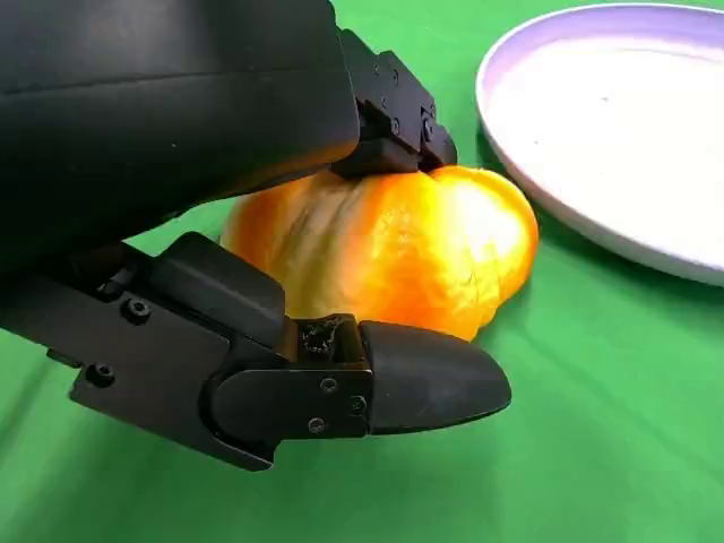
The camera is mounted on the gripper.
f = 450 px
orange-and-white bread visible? yes
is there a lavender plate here yes
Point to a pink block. not visible
